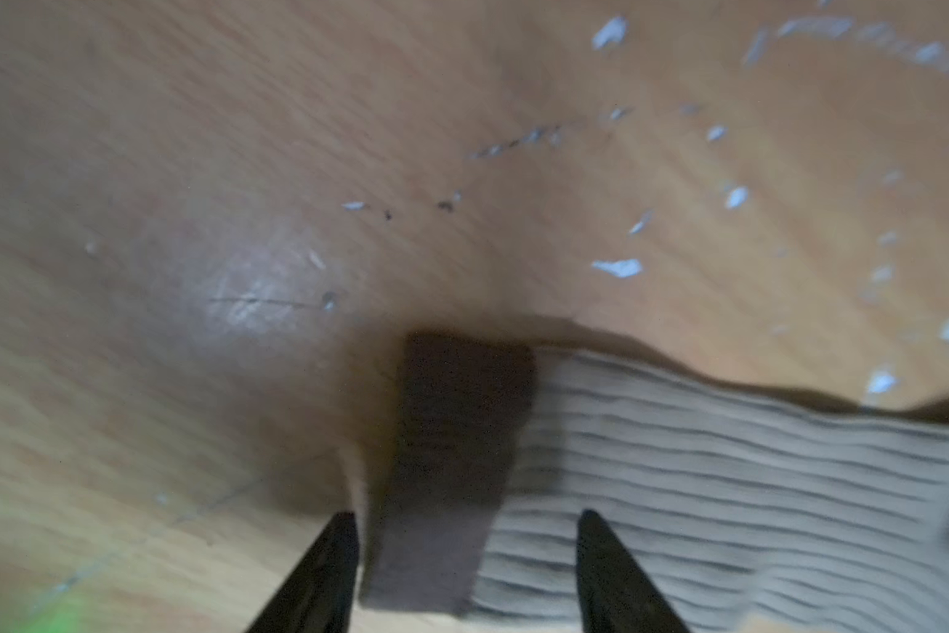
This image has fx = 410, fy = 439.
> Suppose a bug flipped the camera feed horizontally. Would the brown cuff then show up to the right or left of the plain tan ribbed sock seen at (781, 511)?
right
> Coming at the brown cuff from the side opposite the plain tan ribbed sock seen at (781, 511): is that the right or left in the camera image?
left
